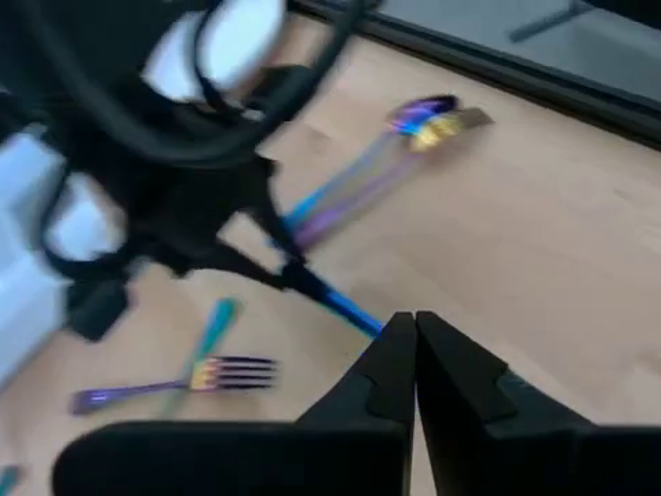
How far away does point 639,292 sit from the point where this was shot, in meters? That's 0.224 meters.
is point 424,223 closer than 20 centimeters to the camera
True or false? False.
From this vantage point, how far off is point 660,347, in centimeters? The depth is 20.7 centimeters.
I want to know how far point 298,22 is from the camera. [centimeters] About 53.0 centimeters from the camera.
